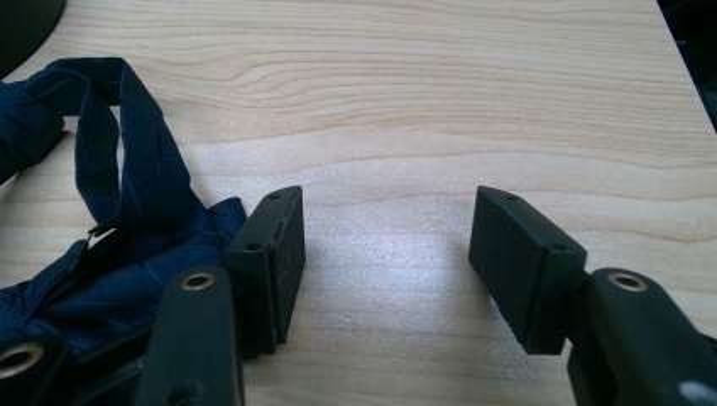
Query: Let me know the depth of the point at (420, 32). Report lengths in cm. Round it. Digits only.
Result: 16
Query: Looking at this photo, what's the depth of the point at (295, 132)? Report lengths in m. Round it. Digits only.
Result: 0.13
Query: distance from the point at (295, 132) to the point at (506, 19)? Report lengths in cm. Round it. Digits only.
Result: 11
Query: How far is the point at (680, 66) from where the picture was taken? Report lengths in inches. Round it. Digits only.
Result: 6
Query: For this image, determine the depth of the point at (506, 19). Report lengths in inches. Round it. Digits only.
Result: 7
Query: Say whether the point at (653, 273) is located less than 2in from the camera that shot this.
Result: No
